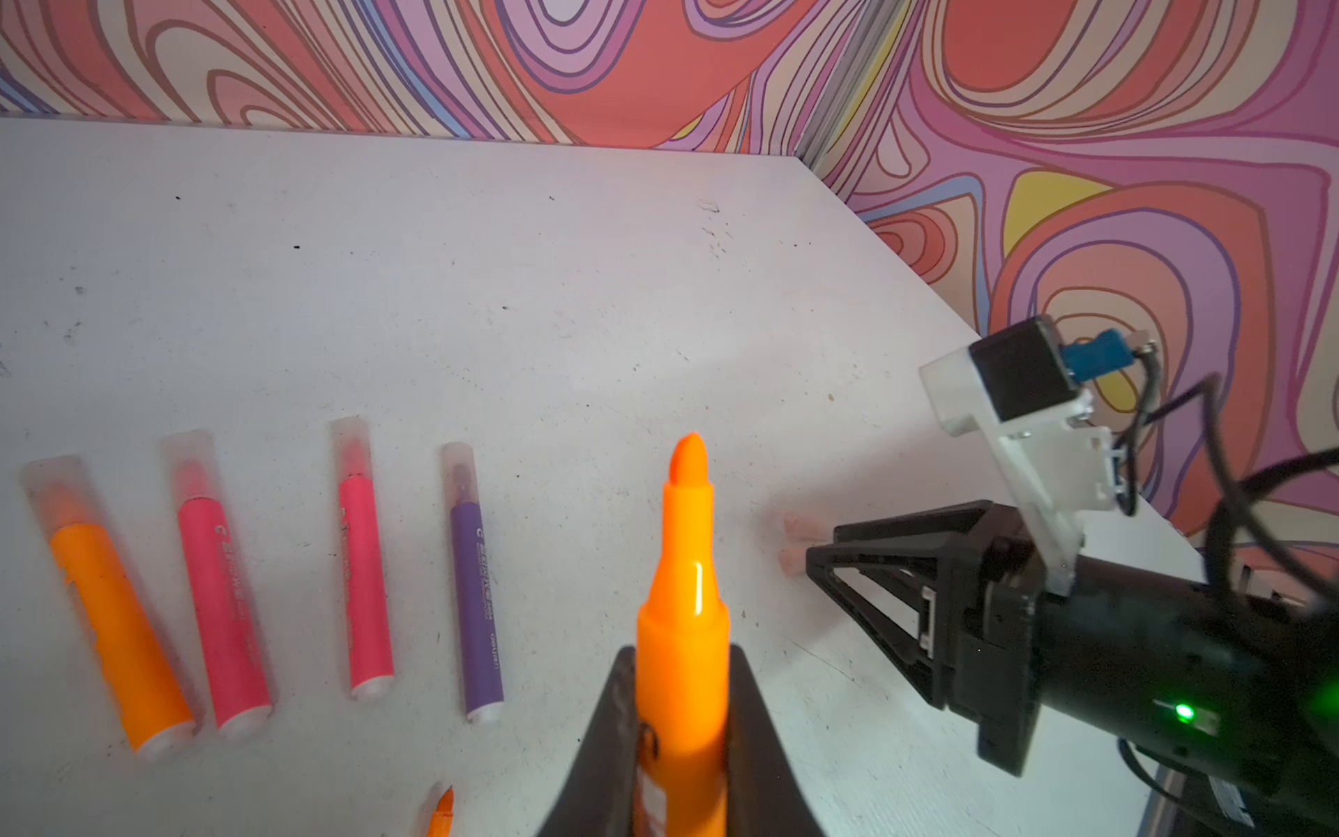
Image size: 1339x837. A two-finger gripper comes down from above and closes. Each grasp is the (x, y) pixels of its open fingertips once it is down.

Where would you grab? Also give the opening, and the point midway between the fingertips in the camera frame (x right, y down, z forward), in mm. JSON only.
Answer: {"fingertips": [[317, 582], [409, 557]], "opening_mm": 37, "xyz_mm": [-148, 72, 225]}

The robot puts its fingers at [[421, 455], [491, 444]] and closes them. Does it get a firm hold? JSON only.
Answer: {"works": false, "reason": "slips"}

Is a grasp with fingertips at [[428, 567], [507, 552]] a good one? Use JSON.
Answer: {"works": true}

